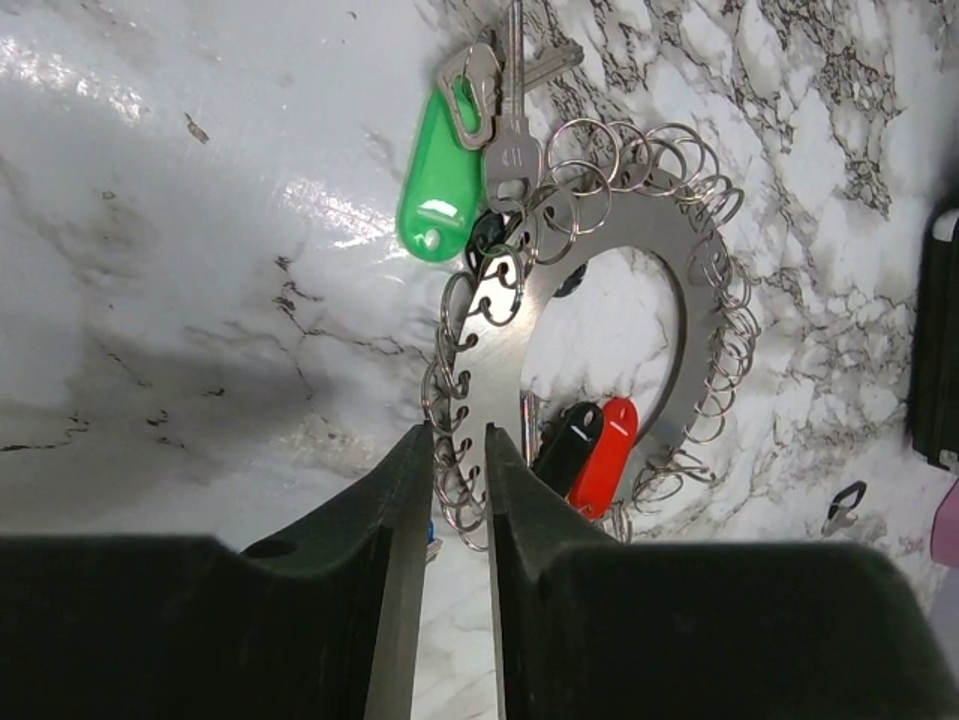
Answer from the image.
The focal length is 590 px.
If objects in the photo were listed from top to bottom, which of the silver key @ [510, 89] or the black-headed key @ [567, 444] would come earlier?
the silver key
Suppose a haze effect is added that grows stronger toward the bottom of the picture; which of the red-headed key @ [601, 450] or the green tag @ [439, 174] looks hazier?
the red-headed key
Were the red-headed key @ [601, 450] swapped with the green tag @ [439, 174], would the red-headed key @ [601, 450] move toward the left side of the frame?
yes
